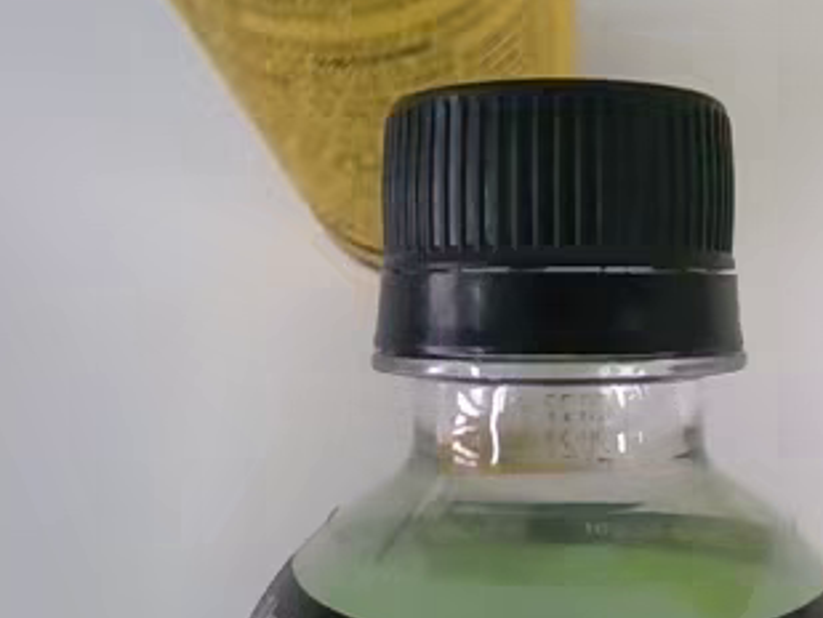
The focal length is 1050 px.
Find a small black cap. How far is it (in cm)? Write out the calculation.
Position in the image: (531, 219)
Endpoints: (560, 81), (560, 360)
Size in the image = 360 - 81 = 279 px
Physical size ≈ 2.4 cm
Depth = focal length × physical size / size in the image = 1050 × 2.4 / 279 = 9.0 cm
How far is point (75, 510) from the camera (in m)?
0.232
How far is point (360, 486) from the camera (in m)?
0.232
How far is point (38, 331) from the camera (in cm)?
23.7
